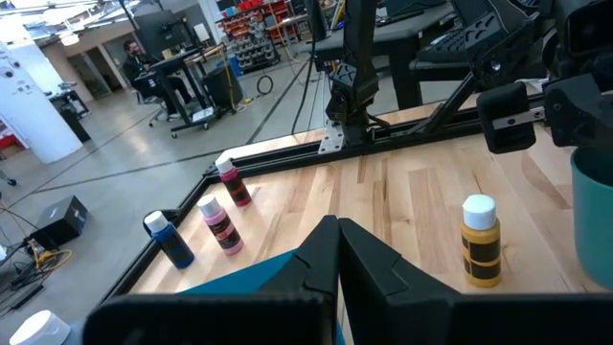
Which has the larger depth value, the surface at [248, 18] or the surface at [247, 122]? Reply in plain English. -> It's the surface at [248, 18].
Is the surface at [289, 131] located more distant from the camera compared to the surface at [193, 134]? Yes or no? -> no
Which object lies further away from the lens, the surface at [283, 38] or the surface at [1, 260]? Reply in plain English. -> The surface at [283, 38], I'd say.
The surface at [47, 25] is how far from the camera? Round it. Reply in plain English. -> Roughly 5.2 meters.
